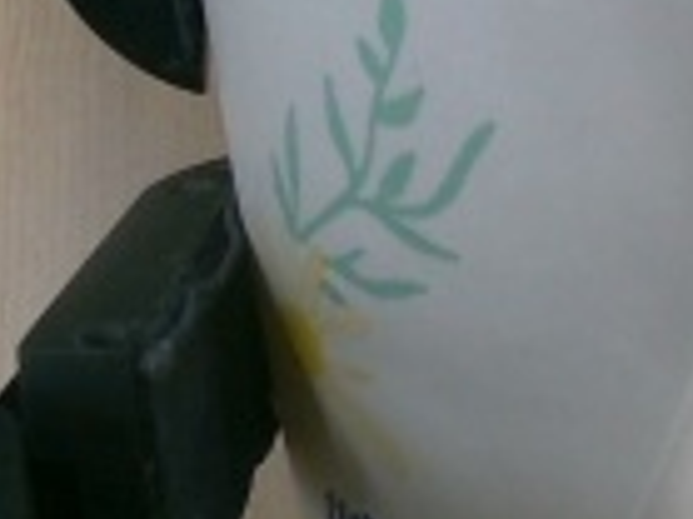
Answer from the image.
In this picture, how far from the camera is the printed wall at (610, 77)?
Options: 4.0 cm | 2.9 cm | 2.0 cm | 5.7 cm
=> 5.7 cm
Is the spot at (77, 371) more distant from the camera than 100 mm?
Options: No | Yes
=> No
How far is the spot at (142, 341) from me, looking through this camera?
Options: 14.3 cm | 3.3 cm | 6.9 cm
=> 6.9 cm
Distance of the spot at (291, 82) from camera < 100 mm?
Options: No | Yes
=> Yes
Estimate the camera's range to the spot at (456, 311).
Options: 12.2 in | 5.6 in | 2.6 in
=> 2.6 in
